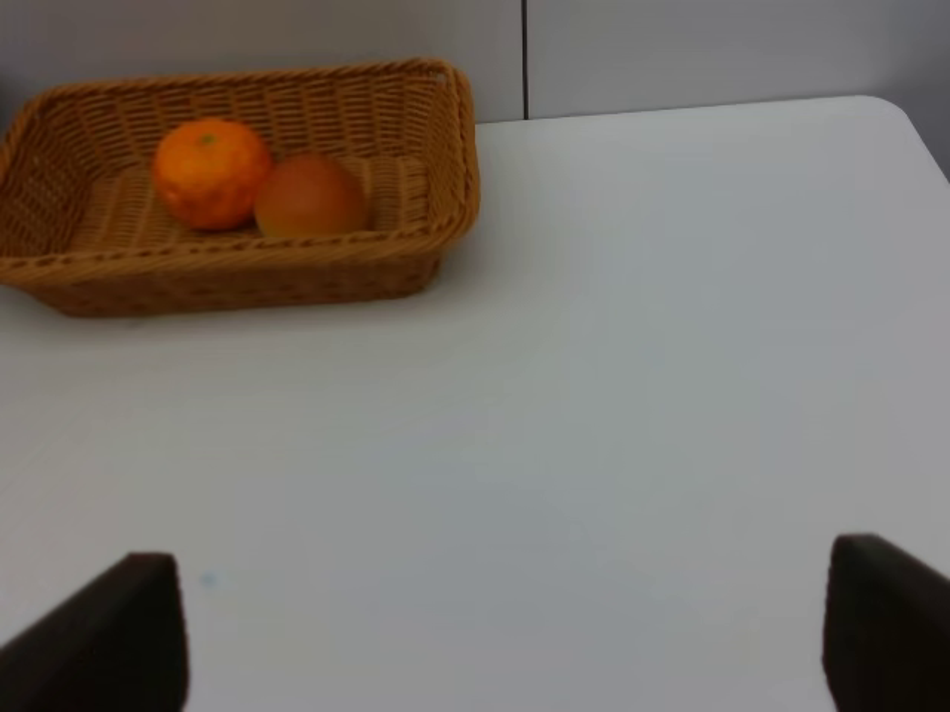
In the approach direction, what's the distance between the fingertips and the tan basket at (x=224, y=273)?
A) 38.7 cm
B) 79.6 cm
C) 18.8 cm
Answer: A) 38.7 cm
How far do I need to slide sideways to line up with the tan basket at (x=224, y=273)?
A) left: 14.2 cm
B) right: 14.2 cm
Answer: A) left: 14.2 cm
